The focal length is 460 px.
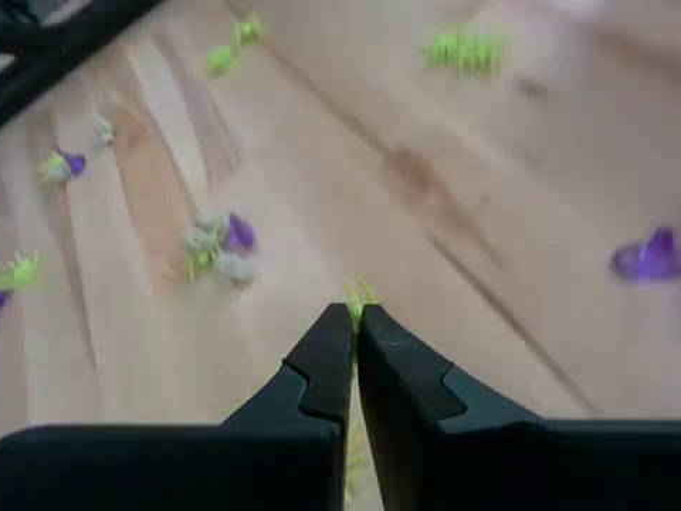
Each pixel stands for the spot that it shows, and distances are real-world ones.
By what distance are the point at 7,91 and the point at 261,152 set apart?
33.8 centimetres

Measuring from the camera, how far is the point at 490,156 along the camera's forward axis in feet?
0.689

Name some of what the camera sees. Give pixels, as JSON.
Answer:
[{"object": "lime-green trinket", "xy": [359, 301]}]

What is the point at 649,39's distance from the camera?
8.26 inches

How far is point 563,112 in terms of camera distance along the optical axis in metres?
0.207

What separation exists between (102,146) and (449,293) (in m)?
0.294

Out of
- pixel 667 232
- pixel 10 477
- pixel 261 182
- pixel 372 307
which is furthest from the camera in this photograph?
pixel 261 182

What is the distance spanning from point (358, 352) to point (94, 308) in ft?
0.720

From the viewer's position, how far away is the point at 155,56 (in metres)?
0.389

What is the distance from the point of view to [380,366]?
82 millimetres

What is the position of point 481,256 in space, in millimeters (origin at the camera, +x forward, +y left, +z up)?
(189, -56, 0)

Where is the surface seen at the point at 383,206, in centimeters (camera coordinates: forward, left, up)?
(21.8, -2.0, 2.3)

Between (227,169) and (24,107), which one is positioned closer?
(227,169)

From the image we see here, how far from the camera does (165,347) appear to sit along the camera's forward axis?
0.225 metres

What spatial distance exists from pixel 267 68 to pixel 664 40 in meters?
0.222

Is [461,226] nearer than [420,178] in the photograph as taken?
Yes

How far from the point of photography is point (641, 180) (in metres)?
0.180

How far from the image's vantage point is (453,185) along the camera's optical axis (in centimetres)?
21.0
